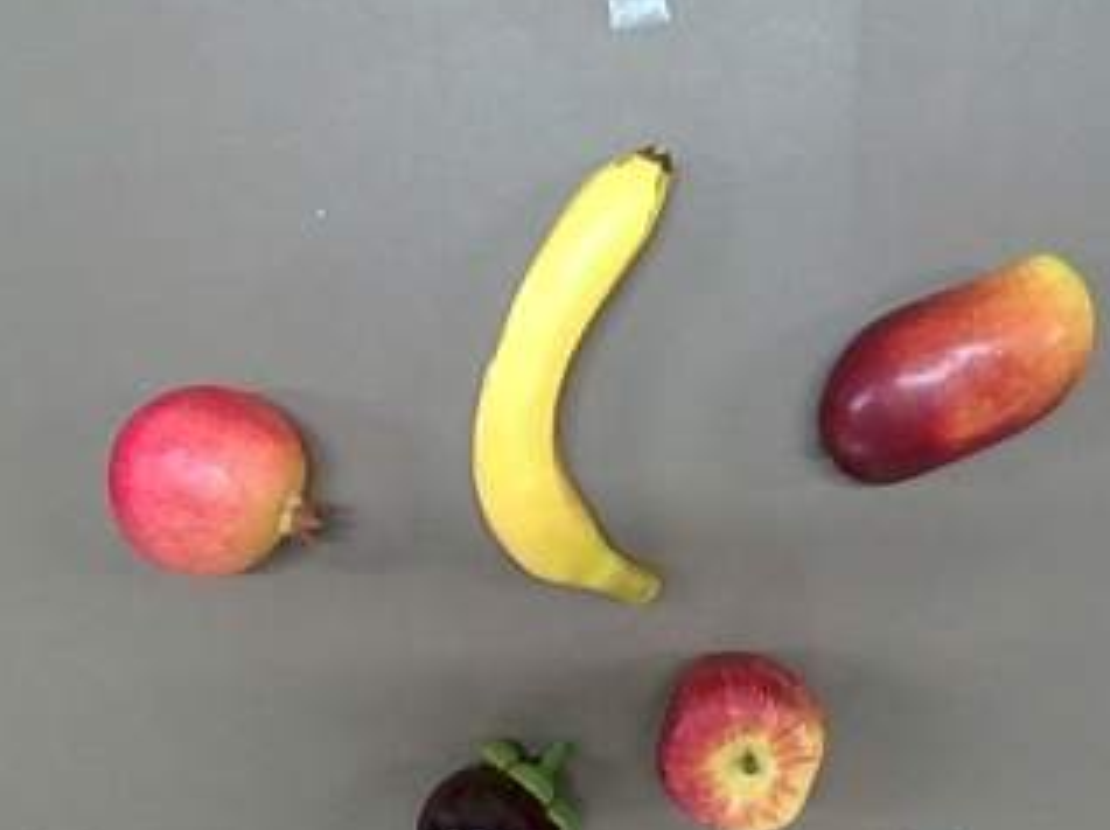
If you tore the picture into two strips with a vertical tear separating the banana from the apple, which strip would the banana be on, the right or left strip? Left
If I want to set a napkin beside the banana on the side away from the apple, which side of the banana is that in the image, right or left? Left
